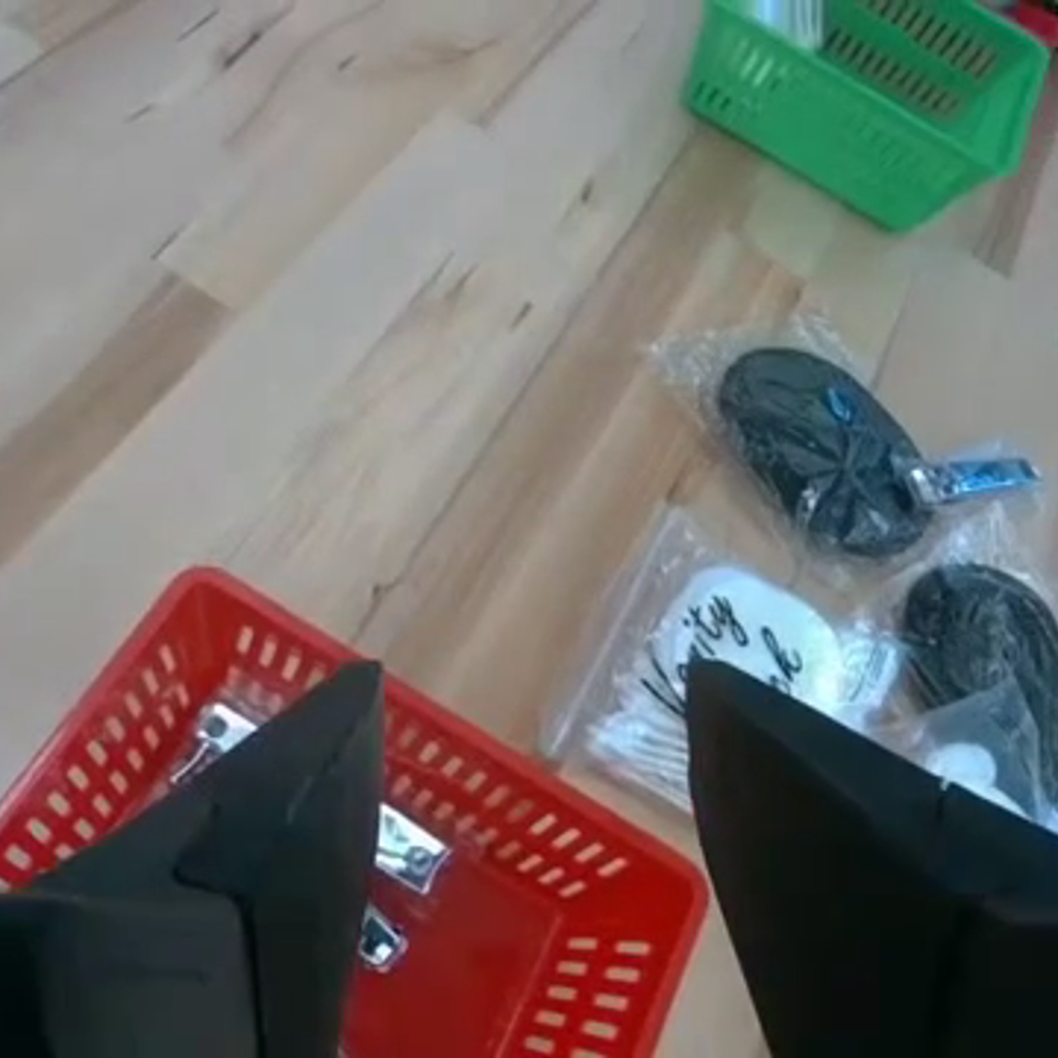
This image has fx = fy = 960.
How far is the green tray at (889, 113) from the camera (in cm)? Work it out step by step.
True size ≈ 14.5 cm
Edges: (697, 114), (1030, 114)
Size in the image = 1030 - 697 = 333 px
Distance from the camera = focal length × true size / size in the image = 960 × 14.5 / 333 = 41.8 cm
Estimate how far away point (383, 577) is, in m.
0.31
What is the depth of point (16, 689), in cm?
26.7
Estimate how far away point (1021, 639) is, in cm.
35.1
